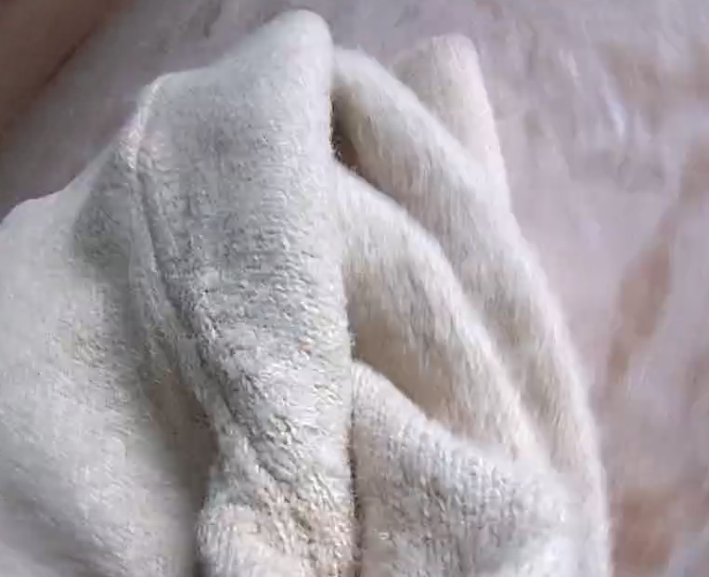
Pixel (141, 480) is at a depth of 11.7cm.
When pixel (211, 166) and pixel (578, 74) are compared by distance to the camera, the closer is pixel (211, 166).
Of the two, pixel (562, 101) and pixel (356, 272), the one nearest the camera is pixel (356, 272).
